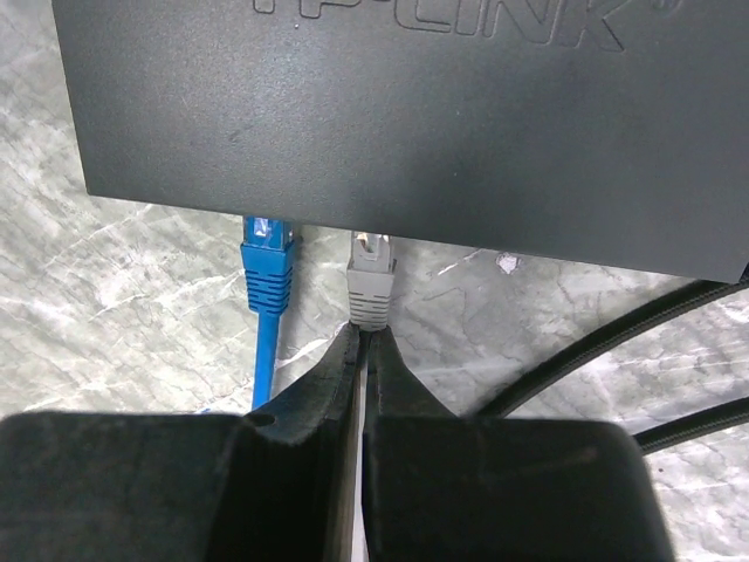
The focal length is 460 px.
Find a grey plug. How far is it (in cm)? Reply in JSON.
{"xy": [372, 281], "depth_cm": 12.9}
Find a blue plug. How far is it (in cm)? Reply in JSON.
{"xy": [267, 264], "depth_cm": 13.1}
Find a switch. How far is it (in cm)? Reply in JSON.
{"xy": [398, 118], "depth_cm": 10.0}
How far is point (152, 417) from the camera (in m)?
0.035
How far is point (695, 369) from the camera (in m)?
0.144
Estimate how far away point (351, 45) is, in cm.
9.4
